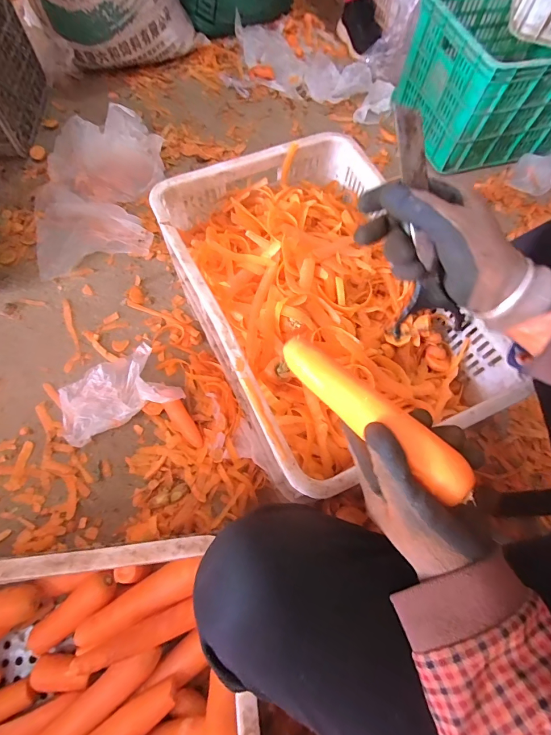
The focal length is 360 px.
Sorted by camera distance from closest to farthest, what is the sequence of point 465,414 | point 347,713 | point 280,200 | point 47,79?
1. point 347,713
2. point 465,414
3. point 280,200
4. point 47,79

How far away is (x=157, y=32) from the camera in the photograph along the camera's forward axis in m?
1.050

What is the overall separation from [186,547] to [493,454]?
1.955ft

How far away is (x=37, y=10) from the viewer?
95.9cm

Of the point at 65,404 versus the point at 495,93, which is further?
the point at 495,93

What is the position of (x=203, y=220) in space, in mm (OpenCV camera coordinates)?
(-127, -260, 641)

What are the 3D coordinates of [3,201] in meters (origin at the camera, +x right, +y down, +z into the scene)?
(-0.669, -0.408, 0.894)

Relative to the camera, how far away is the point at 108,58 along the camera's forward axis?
103.7cm

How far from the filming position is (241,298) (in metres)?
0.536

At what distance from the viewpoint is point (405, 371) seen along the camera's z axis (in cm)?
56.3

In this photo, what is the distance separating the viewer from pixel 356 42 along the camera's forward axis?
1.191 metres

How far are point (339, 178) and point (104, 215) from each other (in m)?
0.549

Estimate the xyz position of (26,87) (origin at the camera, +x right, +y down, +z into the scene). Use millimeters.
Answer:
(-658, -741, 962)

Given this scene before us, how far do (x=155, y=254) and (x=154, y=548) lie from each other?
66.7 cm

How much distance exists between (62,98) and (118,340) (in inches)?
32.36

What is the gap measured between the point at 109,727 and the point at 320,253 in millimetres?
682

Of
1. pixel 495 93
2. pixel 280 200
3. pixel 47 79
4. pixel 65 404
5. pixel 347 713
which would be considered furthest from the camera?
pixel 47 79

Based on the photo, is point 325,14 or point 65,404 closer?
point 65,404

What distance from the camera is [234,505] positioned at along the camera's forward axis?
0.642 meters

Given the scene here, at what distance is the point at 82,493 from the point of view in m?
0.637

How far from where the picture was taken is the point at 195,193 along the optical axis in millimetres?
599

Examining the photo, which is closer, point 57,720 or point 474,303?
point 474,303

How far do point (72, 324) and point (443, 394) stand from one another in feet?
2.375
